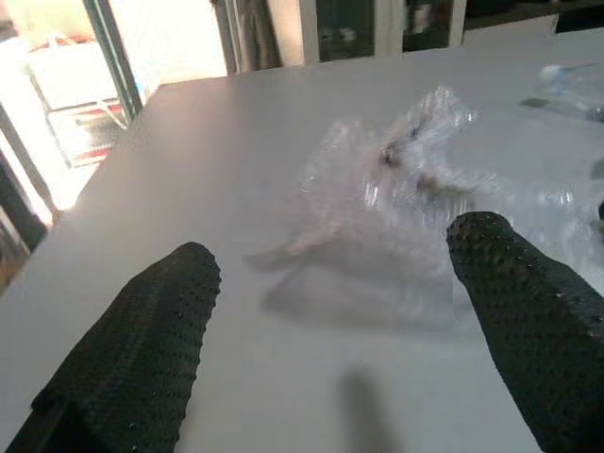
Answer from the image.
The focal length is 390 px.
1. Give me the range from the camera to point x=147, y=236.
26.8 centimetres
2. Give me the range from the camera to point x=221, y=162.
35.6 centimetres
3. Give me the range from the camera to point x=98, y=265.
24.6 centimetres
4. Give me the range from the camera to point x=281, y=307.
20.0 centimetres
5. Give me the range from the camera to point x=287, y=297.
20.5 centimetres
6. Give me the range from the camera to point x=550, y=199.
25.7 centimetres
